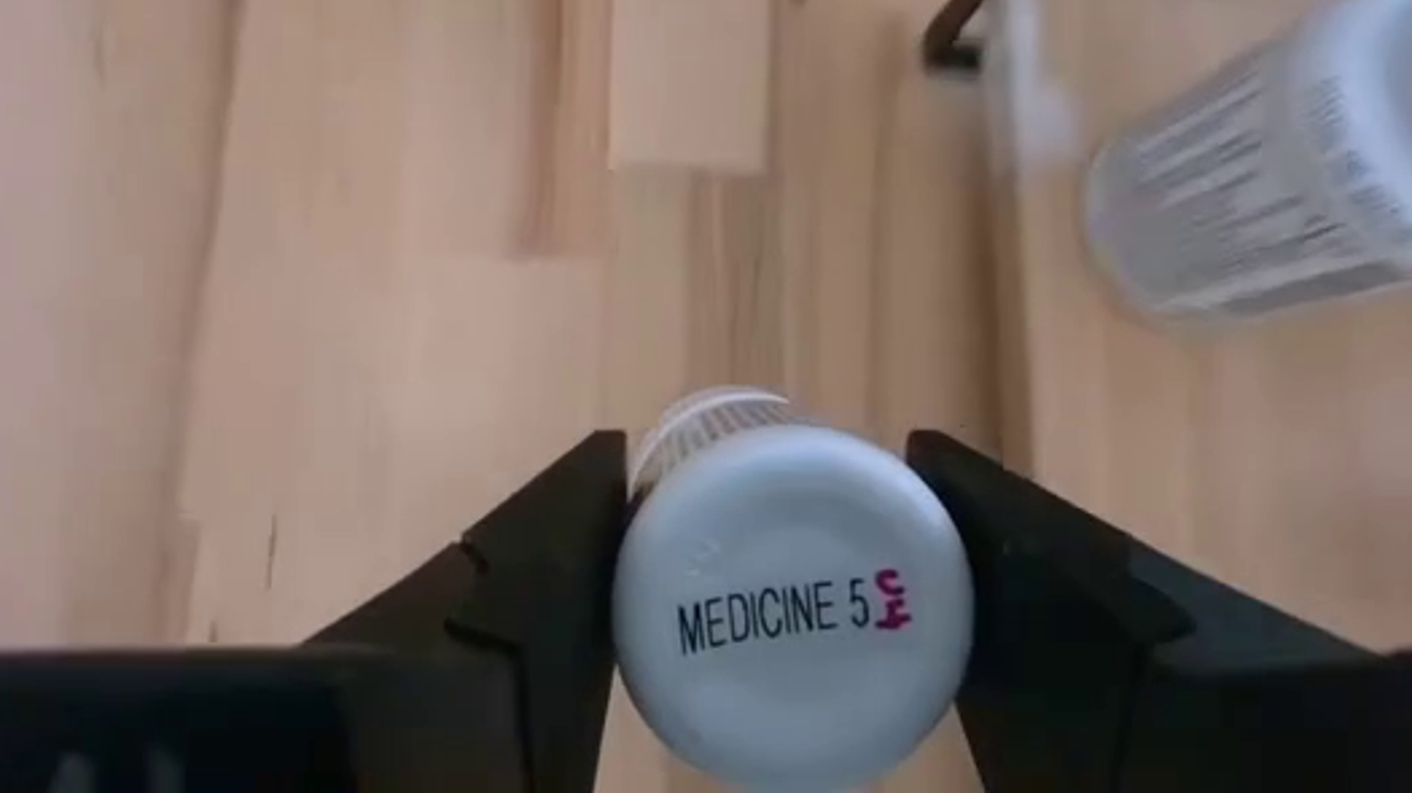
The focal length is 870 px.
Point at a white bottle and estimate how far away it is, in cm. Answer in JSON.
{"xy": [783, 606], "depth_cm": 7.9}
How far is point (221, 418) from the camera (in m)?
0.198
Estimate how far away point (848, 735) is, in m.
0.080
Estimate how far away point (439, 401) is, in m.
0.206
